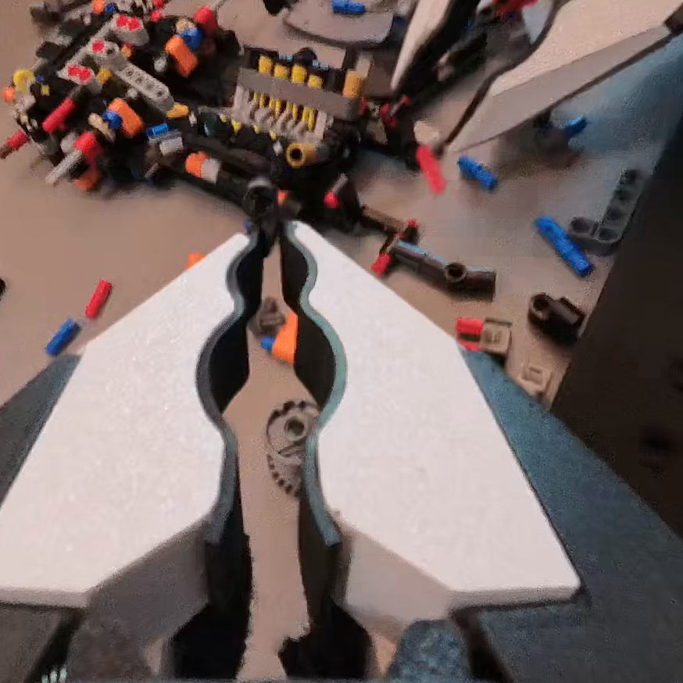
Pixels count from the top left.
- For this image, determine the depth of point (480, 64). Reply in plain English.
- Roughly 253 millimeters.
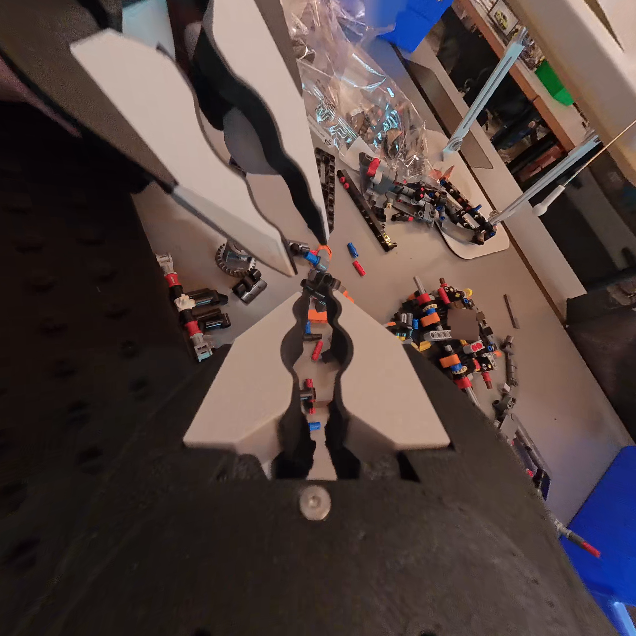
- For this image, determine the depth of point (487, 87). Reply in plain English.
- Roughly 335 millimeters.
